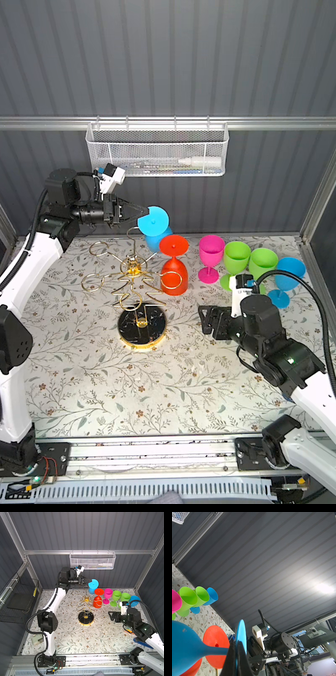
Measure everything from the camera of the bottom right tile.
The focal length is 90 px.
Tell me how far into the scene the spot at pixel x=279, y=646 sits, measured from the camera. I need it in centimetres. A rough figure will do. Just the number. 38
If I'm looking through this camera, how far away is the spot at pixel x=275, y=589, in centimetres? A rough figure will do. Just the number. 75
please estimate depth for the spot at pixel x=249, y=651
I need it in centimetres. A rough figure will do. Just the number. 38
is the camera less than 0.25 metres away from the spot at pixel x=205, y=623 No.
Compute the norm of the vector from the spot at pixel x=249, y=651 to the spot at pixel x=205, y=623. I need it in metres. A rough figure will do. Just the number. 0.34
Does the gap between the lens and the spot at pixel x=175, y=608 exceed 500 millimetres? No.
